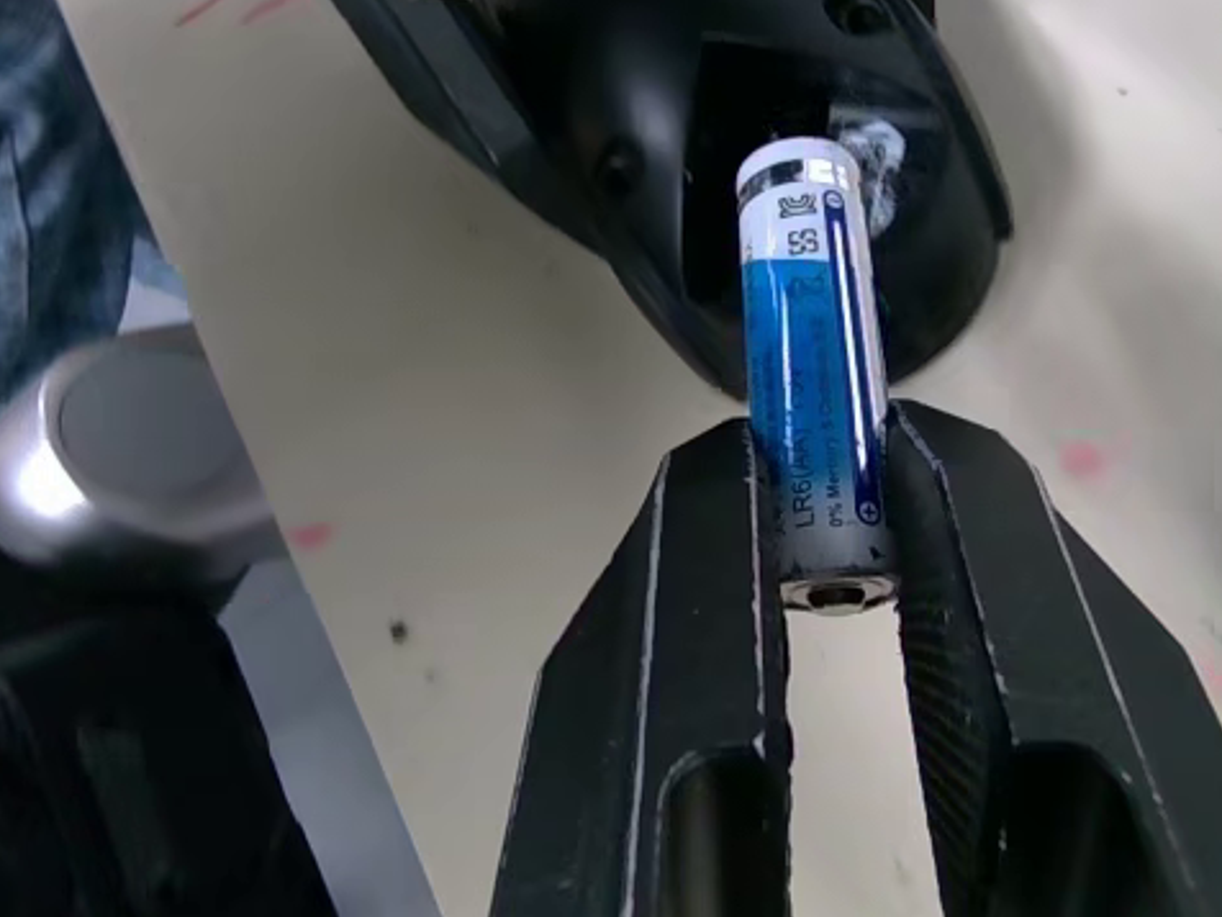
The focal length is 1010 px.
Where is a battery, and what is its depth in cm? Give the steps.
Location: (815, 363)
Edge pixels: (747, 382), (885, 370)
Apparent size = √((885 - 747)² + (382 - 370)²) = 139 px
Physical size ≈ 1.4 cm
Depth = focal length × physical size / apparent size = 1010 × 1.4 / 139 = 10.2 cm
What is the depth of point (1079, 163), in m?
0.160
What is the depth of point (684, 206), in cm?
14.5
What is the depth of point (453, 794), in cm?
17.3
